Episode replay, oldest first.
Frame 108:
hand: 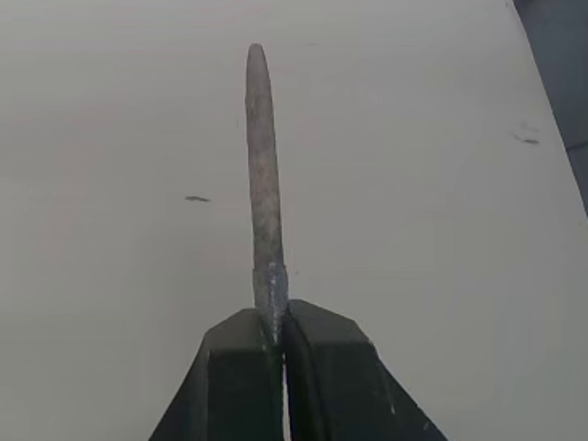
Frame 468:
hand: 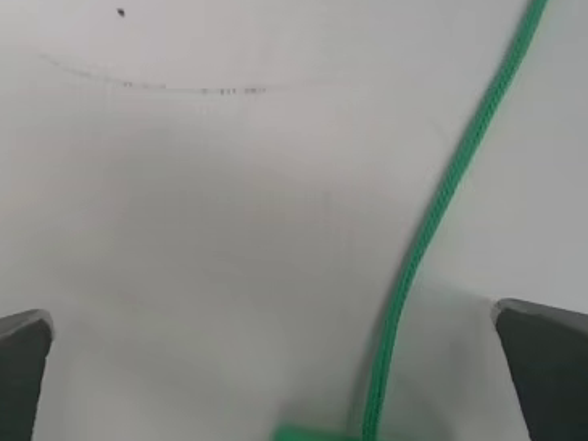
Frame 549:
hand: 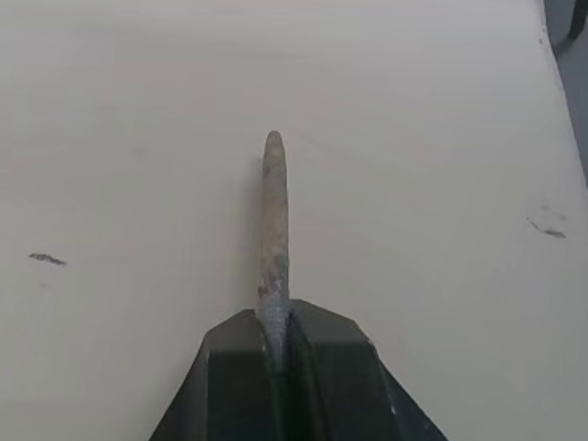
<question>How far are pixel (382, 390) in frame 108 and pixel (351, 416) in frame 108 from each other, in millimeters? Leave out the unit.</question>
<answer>6</answer>
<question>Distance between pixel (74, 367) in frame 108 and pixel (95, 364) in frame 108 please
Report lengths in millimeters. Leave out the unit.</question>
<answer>5</answer>
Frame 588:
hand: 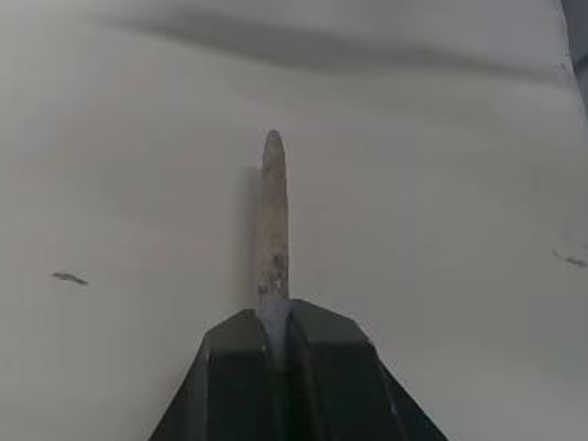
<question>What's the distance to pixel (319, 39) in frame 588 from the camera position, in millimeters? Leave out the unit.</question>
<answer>165</answer>
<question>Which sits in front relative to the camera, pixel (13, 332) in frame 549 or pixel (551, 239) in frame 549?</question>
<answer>pixel (13, 332) in frame 549</answer>
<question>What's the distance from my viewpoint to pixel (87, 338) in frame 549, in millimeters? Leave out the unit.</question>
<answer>98</answer>
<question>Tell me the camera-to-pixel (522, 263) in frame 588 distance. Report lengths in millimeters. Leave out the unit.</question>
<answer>133</answer>
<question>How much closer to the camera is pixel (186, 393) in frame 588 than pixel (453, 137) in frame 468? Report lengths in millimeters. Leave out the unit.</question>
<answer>44</answer>
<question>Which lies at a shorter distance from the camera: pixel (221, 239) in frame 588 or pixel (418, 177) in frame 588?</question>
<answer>pixel (221, 239) in frame 588</answer>
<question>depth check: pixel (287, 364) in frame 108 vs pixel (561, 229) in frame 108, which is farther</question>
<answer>pixel (561, 229) in frame 108</answer>
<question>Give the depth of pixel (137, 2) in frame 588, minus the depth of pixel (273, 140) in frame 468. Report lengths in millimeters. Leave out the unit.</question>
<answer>40</answer>
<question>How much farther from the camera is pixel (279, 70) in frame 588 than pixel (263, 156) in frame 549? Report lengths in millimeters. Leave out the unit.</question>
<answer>25</answer>
